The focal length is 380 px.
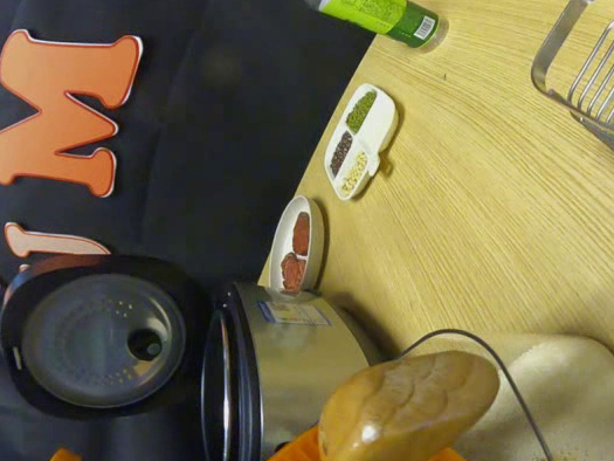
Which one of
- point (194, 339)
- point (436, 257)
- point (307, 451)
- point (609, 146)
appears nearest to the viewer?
point (307, 451)

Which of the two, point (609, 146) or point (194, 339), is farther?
point (194, 339)

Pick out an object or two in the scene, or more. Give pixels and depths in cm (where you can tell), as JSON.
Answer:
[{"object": "rice cooker", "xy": [271, 386], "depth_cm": 23.2}, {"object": "clear rice container", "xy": [581, 433]}, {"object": "table", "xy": [543, 208], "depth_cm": 21.6}, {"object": "wooden spoon", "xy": [404, 419]}]

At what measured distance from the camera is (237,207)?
0.812 meters

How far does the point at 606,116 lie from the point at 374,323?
1.048 ft

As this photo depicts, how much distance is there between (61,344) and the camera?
0.331 m

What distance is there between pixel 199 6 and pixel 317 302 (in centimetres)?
55.8

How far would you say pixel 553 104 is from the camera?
215 mm

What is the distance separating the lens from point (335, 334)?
0.995 feet

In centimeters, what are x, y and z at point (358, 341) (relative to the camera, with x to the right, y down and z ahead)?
(4.3, 10.8, 30.7)

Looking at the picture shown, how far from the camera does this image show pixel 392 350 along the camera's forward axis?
1.145 ft

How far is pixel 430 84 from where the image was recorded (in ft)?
1.231

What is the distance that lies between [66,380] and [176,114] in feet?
1.734

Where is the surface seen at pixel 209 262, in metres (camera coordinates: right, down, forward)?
(-0.245, 0.089, 0.915)

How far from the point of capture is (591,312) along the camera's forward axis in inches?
6.46

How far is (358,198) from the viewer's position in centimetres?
49.2

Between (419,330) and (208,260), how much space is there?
2.254 feet

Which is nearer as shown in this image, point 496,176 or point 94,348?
point 496,176
